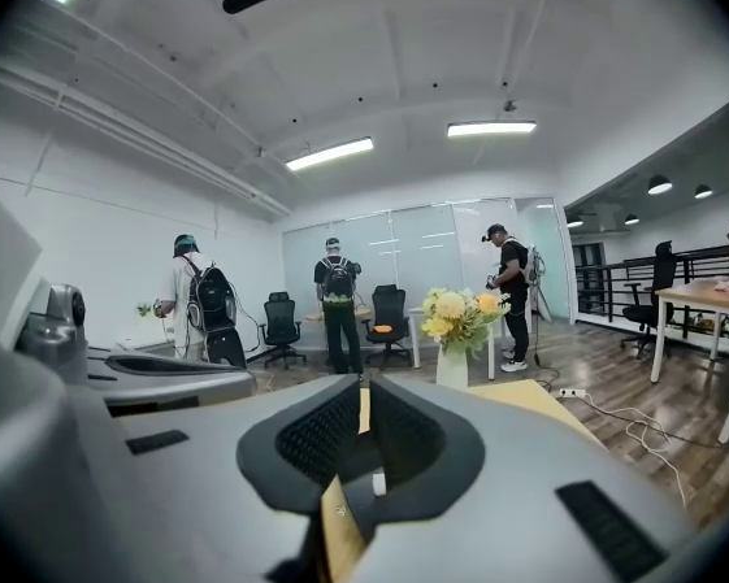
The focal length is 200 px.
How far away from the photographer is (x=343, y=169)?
3.465m

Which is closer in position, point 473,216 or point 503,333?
point 503,333

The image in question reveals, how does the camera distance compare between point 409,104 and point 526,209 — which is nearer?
point 409,104

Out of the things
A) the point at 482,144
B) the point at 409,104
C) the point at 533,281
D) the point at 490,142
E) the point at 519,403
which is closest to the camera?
the point at 519,403

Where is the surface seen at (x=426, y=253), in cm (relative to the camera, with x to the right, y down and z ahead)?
(104.5, -62.6, 317.4)

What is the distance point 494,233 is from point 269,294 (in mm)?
3667

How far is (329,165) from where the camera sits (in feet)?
11.097

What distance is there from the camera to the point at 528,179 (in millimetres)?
2699

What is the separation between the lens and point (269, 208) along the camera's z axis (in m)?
3.284

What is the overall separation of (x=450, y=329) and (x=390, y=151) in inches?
151.50

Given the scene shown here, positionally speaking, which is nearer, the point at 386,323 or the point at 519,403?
the point at 519,403

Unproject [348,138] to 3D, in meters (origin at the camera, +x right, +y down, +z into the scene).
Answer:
(-0.266, -2.564, 2.769)

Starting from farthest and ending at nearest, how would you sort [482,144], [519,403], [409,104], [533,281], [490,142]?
[490,142] → [482,144] → [409,104] → [533,281] → [519,403]

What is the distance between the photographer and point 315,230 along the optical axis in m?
3.626

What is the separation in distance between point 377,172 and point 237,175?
2565mm

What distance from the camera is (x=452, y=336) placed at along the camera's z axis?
355 millimetres

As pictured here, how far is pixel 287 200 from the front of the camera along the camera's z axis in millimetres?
3750

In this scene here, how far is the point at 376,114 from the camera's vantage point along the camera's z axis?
2178mm

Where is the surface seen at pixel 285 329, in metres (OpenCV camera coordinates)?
(-1.315, 0.635, 3.136)

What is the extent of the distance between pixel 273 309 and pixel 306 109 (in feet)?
10.501

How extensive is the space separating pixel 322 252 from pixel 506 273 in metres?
2.933

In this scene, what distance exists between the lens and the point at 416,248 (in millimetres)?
3212

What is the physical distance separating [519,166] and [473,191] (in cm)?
114.8
